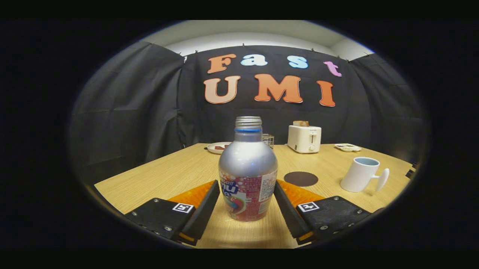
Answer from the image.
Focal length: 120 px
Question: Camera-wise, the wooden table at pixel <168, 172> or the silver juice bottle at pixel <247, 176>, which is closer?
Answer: The silver juice bottle.

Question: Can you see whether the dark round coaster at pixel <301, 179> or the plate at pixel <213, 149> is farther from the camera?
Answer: the plate

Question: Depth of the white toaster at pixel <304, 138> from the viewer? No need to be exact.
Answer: It's roughly 50 centimetres from the lens.

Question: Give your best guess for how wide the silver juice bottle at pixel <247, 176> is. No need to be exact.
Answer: That'd be about 6 centimetres.

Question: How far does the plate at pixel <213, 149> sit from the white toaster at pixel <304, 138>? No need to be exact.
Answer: About 42 centimetres apart.

